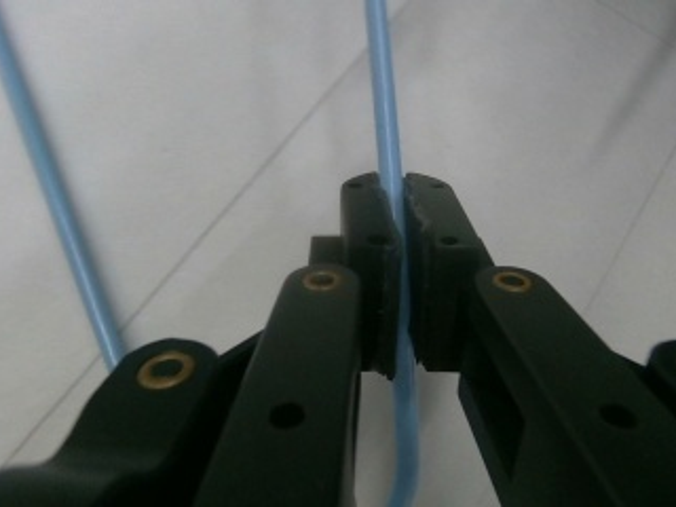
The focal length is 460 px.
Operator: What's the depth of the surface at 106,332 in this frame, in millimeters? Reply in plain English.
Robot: The depth is 111 mm.
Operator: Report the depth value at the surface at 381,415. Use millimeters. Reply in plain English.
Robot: Maybe 109 mm.
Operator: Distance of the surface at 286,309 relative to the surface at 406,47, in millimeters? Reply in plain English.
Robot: It comes to 101 mm.
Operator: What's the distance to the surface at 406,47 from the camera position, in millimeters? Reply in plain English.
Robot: The depth is 138 mm.
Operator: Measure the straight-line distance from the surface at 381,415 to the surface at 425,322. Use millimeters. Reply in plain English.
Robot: Around 35 mm.
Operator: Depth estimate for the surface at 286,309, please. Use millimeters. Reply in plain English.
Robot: The depth is 72 mm.
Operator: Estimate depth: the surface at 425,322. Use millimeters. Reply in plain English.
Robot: The camera is 85 mm from the surface at 425,322.
